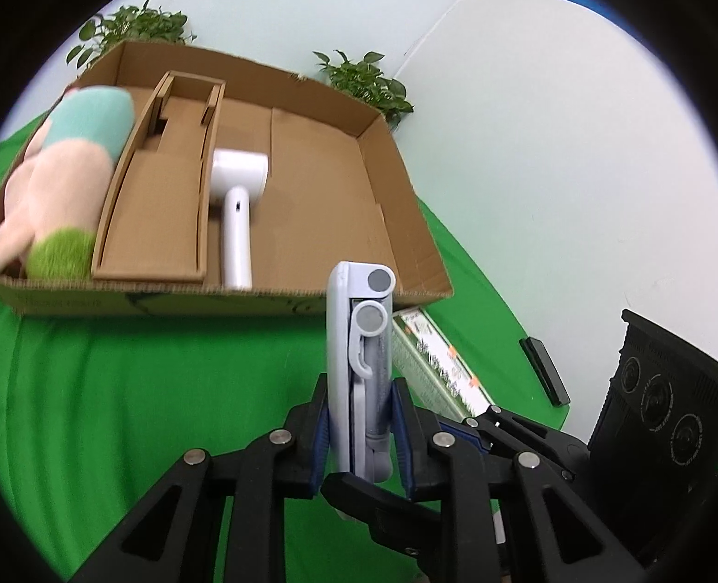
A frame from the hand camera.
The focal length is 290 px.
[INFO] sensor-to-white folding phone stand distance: 10.3 cm
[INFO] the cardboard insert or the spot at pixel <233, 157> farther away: the spot at pixel <233, 157>
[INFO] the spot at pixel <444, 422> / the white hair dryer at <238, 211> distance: 22.1 cm
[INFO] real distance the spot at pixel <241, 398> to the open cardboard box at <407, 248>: 27.6 cm
